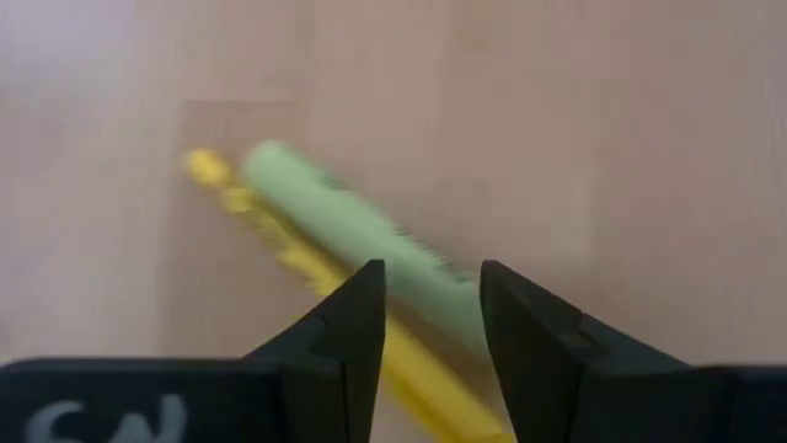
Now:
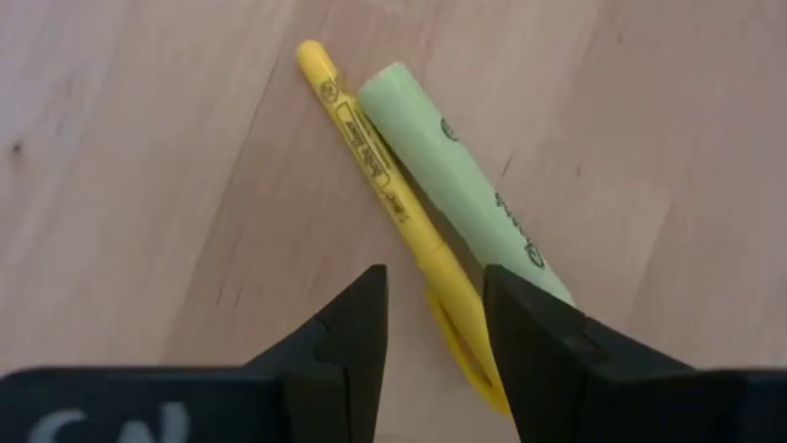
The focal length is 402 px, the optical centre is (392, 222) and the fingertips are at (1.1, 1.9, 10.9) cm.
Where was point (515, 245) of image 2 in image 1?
[428, 267]
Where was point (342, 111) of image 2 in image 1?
[237, 203]
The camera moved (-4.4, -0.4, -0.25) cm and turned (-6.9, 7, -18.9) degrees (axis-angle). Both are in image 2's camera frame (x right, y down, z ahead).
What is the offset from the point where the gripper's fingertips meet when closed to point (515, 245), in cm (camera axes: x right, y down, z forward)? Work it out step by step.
Same point in image 1: (428, 267)
Lens distortion: small
Without the rotation = (428, 267) rotated by (6.9, -7, 18.9) degrees = (371, 220)
Parallax in x = 371 − 515 = -144 px
Pixels from centre = 371 − 392 = -21 px
Depth = (focal length × move right − pixels from centre × move ahead) ÷ parallax = (402 × (-4.4) − (-21) × (-0.25)) ÷ (-144) = (-1768.8 − 5.25) ÷ (-144) = -1774.05 ÷ (-144) = 12.3 cm
Right of the camera = (x − centre x) × depth ÷ focal length = (515 − 392) × 12.3 ÷ 402 = 3.8 cm
Down from the camera = (y − centre y) × depth ÷ focal length = (245 − 222) × 12.3 ÷ 402 = 0.7 cm
From the fingertips = (right, down, depth) − fingertips = (3.8, 0.7, 12.3) − (1.1, 1.9, 10.9) = (2.7, -1.2, 1.4) cm
Between the fingers? no
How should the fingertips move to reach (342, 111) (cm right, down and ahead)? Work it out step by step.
Same point in image 1: (237, 203)
Lens distortion: small
Without the rotation = (237, 203) rotated by (6.9, -7, 18.9) degrees = (199, 90)
Parallax in x = 199 − 342 = -143 px
Pixels from centre = 199 − 392 = -193 px
Depth = (focal length × move right − pixels from centre × move ahead) ÷ parallax = (402 × (-4.4) − (-193) × (-0.25)) ÷ (-143) = (-1768.8 − 48.25) ÷ (-143) = -1817.05 ÷ (-143) = 12.7 cm
Right of the camera = (x − centre x) × depth ÷ focal length = (342 − 392) × 12.7 ÷ 402 = -1.6 cm
Down from the camera = (y − centre y) × depth ÷ focal length = (111 − 222) × 12.7 ÷ 402 = -3.5 cm
From the fingertips = (right, down, depth) − fingertips = (-1.6, -3.5, 12.7) − (1.1, 1.9, 10.9) = (-2.7, -5.4, 1.8) cm
Between the fingers? no
